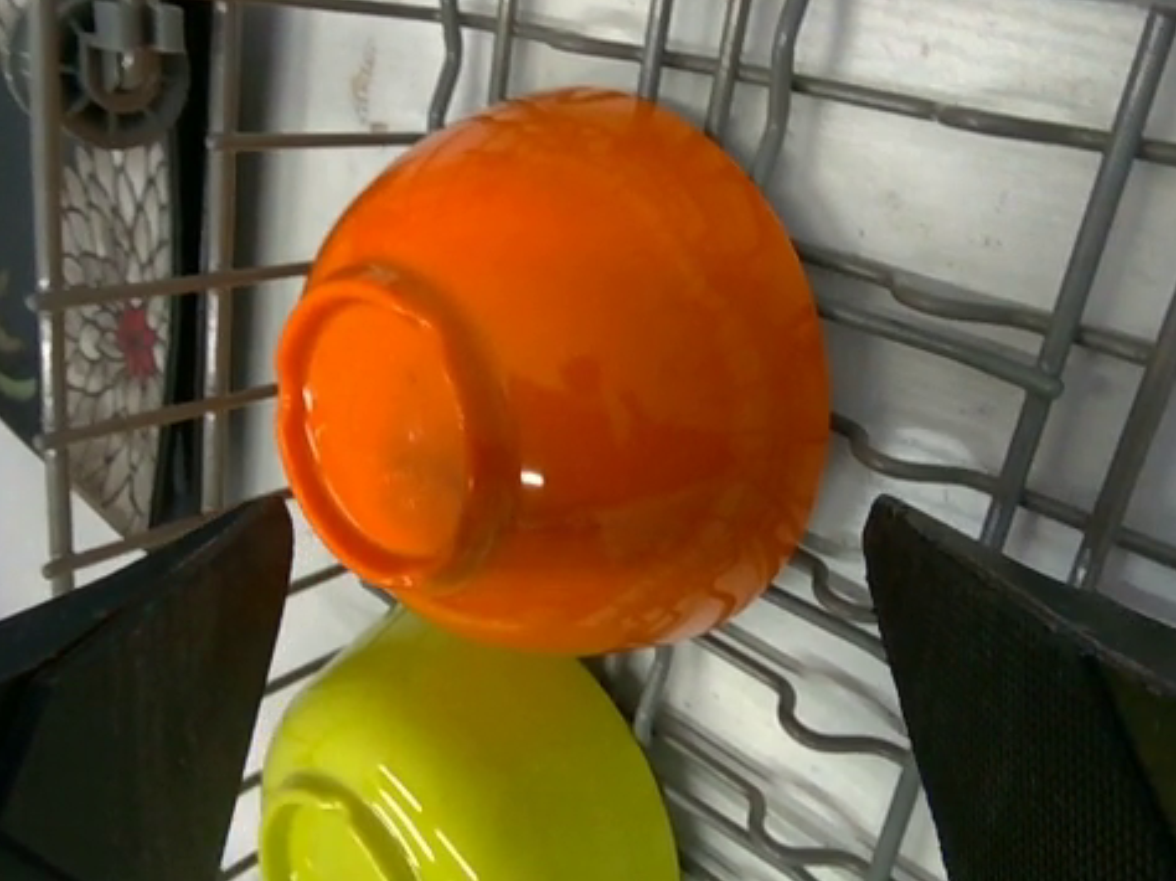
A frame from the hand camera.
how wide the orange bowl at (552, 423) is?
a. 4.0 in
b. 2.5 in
a. 4.0 in
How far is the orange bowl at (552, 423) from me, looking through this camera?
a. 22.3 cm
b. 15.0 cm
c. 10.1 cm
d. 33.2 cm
b. 15.0 cm
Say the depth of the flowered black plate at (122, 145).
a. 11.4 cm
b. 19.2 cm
b. 19.2 cm
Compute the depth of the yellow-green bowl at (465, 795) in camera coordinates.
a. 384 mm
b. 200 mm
b. 200 mm
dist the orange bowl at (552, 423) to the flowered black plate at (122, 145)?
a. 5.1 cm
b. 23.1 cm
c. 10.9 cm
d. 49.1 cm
c. 10.9 cm
